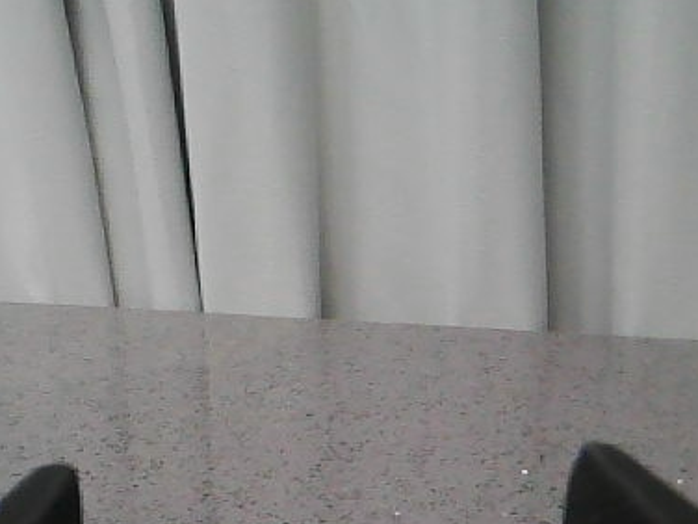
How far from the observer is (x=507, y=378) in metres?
0.571

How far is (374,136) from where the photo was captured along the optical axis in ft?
2.175

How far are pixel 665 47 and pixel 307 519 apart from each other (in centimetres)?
37.4

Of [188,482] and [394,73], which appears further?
[394,73]

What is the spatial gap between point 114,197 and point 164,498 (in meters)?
0.333

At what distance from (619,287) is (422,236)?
141 mm

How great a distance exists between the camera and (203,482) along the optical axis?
455 mm

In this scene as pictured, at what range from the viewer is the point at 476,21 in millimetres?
600

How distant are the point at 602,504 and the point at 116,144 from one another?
25.27 inches

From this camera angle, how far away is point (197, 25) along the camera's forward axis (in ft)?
2.103

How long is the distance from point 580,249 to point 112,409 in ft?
1.099

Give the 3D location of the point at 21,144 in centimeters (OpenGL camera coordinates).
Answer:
(-25.6, 9.2, -70.7)

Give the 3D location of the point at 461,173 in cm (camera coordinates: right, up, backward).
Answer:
(7.8, 6.1, -63.3)

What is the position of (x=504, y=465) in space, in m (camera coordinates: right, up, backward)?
(0.079, -0.104, -0.465)

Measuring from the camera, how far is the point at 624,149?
61.0cm

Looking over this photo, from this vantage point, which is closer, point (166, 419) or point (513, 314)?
point (166, 419)

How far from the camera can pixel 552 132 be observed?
0.628 metres

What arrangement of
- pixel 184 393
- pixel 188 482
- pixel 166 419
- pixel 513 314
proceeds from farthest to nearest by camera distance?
pixel 513 314 → pixel 184 393 → pixel 166 419 → pixel 188 482

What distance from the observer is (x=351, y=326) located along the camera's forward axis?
2.189 ft

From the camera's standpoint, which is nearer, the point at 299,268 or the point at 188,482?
the point at 188,482

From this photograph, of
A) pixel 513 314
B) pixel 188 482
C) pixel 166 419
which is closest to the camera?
pixel 188 482

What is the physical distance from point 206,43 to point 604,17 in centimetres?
27.0

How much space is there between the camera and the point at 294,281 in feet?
2.246
